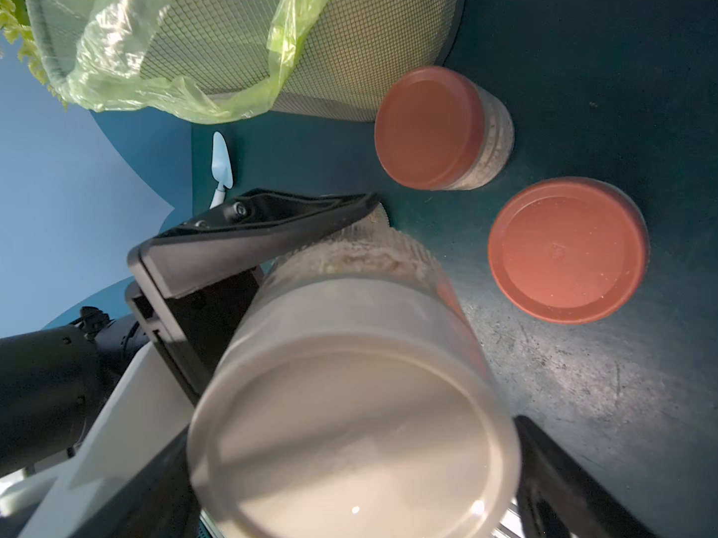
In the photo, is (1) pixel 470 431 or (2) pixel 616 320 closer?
(1) pixel 470 431

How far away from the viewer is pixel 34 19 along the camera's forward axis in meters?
0.23

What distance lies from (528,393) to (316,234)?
0.31m

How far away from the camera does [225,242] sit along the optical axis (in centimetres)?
11.5

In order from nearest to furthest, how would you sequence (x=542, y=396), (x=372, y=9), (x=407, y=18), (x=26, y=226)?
(x=372, y=9), (x=407, y=18), (x=542, y=396), (x=26, y=226)

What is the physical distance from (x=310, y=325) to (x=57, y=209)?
2.475 ft

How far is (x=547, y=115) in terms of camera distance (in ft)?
0.94

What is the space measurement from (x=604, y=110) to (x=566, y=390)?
8.84 inches

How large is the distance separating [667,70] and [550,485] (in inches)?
11.60

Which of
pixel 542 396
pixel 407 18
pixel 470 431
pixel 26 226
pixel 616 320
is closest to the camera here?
pixel 470 431

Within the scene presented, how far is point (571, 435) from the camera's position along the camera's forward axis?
1.043ft

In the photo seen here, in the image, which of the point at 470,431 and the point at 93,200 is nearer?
the point at 470,431

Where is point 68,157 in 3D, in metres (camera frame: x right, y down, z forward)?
(-0.522, -0.188, 0.577)

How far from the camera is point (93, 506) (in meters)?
0.08

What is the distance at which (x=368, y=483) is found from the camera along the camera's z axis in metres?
0.08

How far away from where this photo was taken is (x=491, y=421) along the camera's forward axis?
0.07 metres

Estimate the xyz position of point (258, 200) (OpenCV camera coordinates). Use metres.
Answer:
(-0.044, -0.028, 0.143)

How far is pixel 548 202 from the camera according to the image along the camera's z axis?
20.1cm

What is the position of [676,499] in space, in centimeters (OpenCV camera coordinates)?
(24.7, 16.8, 27.9)

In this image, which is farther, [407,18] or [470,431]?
[407,18]

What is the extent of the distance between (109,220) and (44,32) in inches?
19.80

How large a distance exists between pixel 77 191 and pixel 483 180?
2.319 feet

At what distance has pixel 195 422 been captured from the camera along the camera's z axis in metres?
0.07
